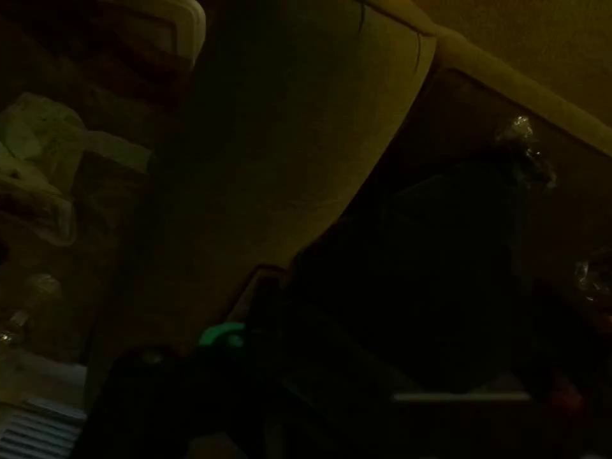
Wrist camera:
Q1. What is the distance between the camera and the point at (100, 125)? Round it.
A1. About 74 cm.

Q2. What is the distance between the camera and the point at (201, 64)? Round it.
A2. About 59 cm.

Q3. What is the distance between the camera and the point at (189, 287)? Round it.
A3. About 72 cm.

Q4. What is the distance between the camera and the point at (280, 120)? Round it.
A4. About 57 cm.

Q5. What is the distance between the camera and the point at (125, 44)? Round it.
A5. About 82 cm.

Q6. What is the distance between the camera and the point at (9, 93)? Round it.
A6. About 72 cm.

